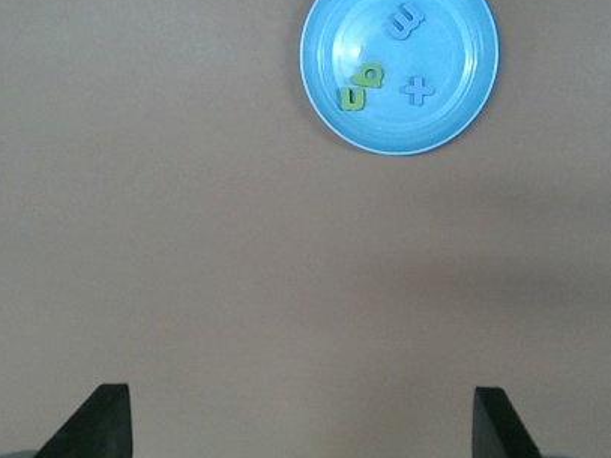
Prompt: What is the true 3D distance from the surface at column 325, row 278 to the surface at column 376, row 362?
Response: A string stretched from the surface at column 325, row 278 to the surface at column 376, row 362 would measure 0.115 m.

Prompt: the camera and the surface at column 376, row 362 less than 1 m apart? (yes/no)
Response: Yes.

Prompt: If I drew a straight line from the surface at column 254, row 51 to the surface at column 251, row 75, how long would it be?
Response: The Euclidean distance from the surface at column 254, row 51 to the surface at column 251, row 75 measures 0.025 m.

